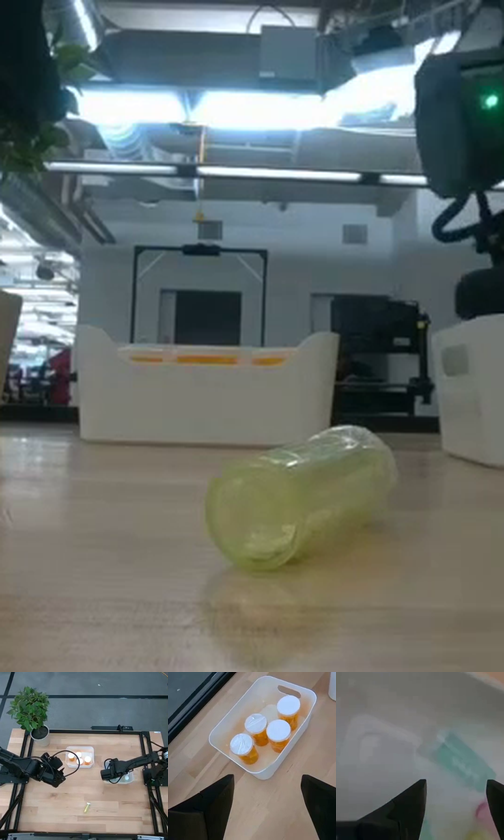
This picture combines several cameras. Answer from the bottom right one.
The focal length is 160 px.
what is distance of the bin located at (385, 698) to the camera Its depth is about 135 mm.
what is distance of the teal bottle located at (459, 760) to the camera Its depth is about 147 mm.
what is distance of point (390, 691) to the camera Its depth is about 136 mm.
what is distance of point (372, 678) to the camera Its depth is about 133 mm.
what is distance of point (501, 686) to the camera Its depth is about 150 mm.
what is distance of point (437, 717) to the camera Its depth is about 142 mm.
